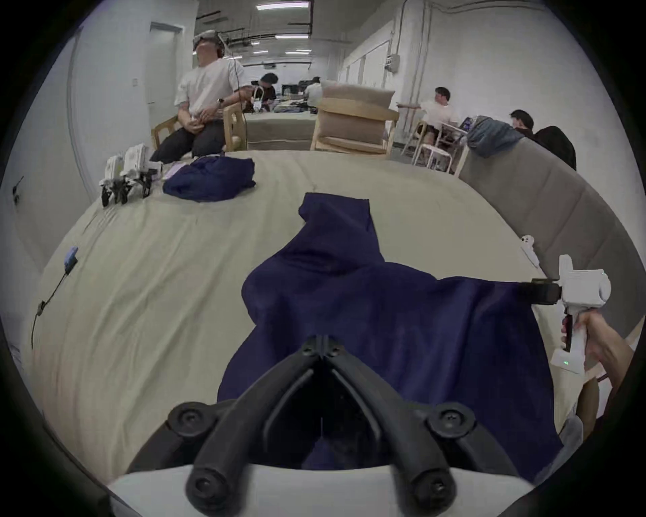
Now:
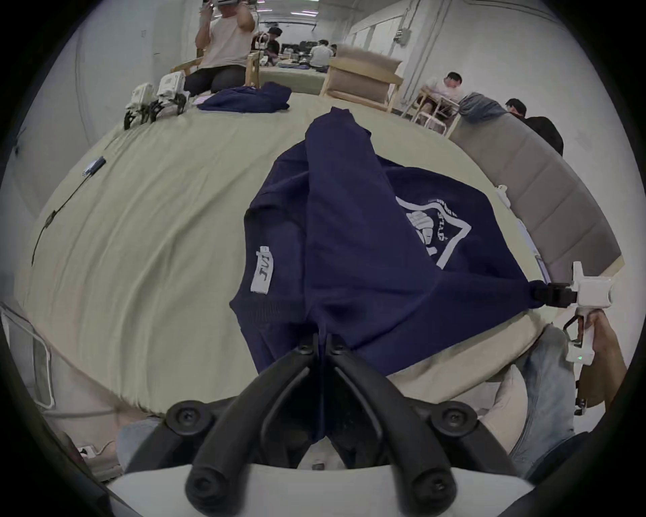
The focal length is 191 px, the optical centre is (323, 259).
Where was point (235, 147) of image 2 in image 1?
[168, 287]
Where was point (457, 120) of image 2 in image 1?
[465, 153]
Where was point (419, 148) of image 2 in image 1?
[428, 217]
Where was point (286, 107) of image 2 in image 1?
[250, 186]
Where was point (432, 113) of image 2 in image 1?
[434, 143]
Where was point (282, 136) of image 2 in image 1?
[227, 258]
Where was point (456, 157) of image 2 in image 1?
[473, 208]
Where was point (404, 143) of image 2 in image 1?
[408, 217]
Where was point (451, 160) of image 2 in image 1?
[468, 221]
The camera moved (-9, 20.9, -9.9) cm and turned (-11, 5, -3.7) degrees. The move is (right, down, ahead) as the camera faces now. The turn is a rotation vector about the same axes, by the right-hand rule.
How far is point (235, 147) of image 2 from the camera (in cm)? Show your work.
Same point in image 1: (168, 287)
Lens distortion: too large to triangulate
Estimated depth ≈ 31.7 cm
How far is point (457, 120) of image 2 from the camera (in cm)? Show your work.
Same point in image 1: (465, 153)
Lens distortion: too large to triangulate
Estimated depth ≈ 77.2 cm
